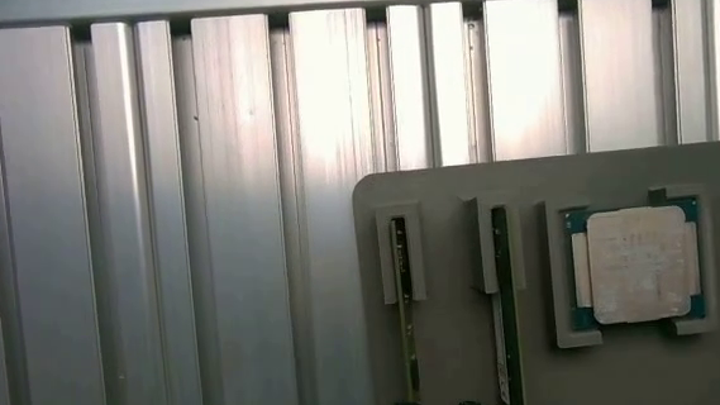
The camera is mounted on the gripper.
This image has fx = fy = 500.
### Sorting the image centre and the grey parts tray at pixel (659,399) by x ascending, which comes first, the object or the centre?
the centre

### Facing the lens head-on, would the grey parts tray at pixel (659,399) be off to your left or right?
left

